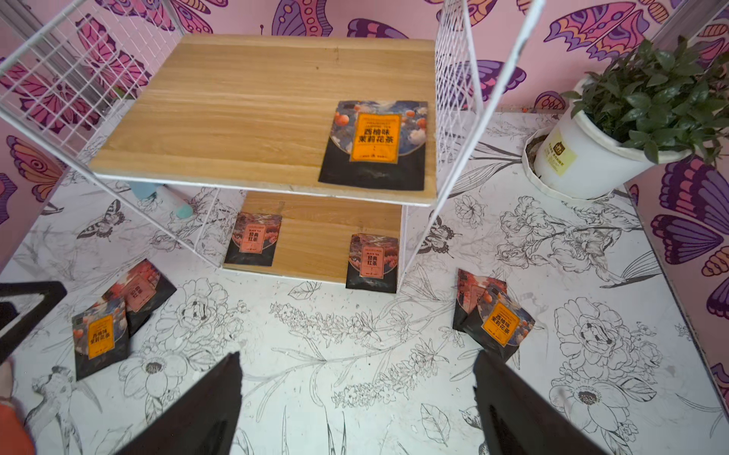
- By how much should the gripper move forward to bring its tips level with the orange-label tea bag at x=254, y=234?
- 32.1 cm
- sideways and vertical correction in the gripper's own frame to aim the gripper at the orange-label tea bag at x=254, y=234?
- left by 18.1 cm / down by 12.4 cm
